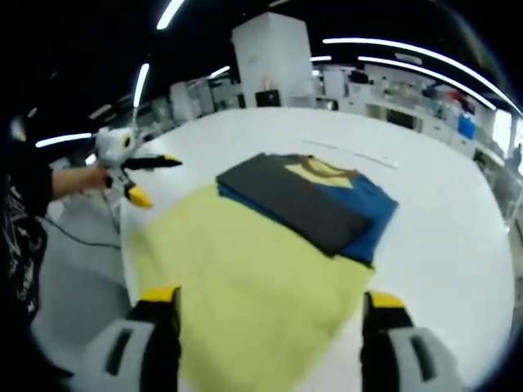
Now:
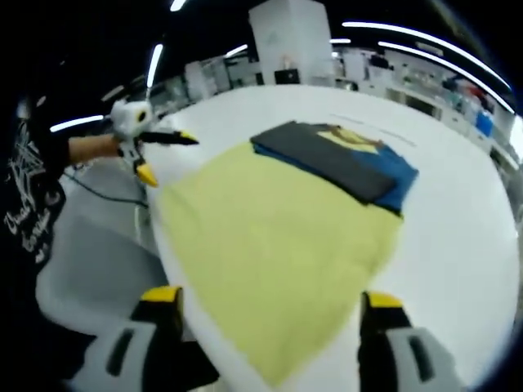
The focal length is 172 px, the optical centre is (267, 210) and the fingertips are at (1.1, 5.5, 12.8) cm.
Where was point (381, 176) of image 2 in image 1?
[352, 217]
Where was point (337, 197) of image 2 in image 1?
[299, 248]
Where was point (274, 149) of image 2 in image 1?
[238, 190]
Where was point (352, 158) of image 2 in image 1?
[321, 196]
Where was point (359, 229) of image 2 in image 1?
[320, 288]
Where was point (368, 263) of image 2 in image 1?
[328, 326]
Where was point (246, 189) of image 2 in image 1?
[205, 240]
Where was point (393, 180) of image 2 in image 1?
[366, 221]
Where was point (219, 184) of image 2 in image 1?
[182, 233]
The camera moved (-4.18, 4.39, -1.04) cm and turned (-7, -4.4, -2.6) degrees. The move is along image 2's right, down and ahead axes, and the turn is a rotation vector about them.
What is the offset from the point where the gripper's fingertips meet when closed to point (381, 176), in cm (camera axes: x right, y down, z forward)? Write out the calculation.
In image 1: (352, 217)
Lens distortion: too large to triangulate
Estimated depth ≈ 22.9 cm
Right of the camera ≈ 18.2 cm
Down from the camera ≈ -5.5 cm
Offset = (right, down, depth) − fingertips = (18.2, -5.5, 22.9) − (1.1, 5.5, 12.8) = (17.1, -11.0, 10.1) cm
Would the fingertips close on that exact spot? no
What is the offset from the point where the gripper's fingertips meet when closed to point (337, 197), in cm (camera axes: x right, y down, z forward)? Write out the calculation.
In image 1: (299, 248)
Lens distortion: too large to triangulate
Estimated depth ≈ 22.2 cm
Right of the camera ≈ 9.5 cm
Down from the camera ≈ -1.9 cm
Offset = (right, down, depth) − fingertips = (9.5, -1.9, 22.2) − (1.1, 5.5, 12.8) = (8.4, -7.4, 9.4) cm
Would the fingertips close on that exact spot? no
